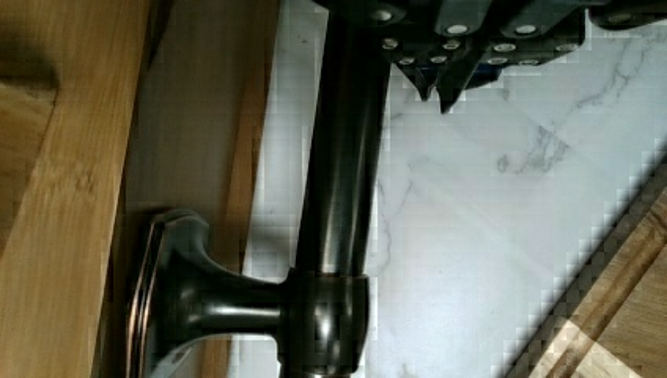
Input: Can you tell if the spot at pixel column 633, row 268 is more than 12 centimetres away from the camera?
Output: yep
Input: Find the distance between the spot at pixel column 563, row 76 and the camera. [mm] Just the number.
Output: 228
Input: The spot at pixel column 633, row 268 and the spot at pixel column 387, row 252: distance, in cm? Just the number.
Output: 10.4
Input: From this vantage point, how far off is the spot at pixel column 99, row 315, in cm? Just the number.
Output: 10.2
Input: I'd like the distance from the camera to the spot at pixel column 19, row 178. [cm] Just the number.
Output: 9.8
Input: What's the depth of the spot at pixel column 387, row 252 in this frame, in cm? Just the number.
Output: 22.5
